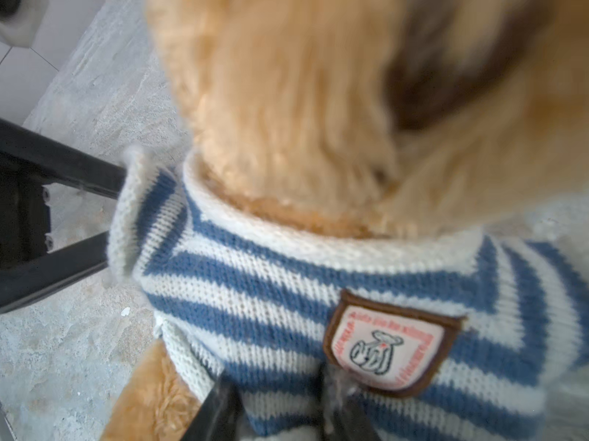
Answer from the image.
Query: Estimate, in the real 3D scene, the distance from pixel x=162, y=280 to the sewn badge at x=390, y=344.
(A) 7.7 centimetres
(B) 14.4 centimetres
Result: (A)
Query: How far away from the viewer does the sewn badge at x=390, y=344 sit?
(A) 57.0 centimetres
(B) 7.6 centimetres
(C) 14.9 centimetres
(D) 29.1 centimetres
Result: (B)
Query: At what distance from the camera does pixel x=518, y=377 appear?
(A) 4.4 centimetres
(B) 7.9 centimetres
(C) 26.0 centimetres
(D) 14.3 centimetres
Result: (B)
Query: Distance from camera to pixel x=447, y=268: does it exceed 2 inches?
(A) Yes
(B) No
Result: (A)
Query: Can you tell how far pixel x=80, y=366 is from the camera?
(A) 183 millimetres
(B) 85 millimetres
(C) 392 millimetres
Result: (A)
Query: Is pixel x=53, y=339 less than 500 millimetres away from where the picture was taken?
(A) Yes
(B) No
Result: (A)
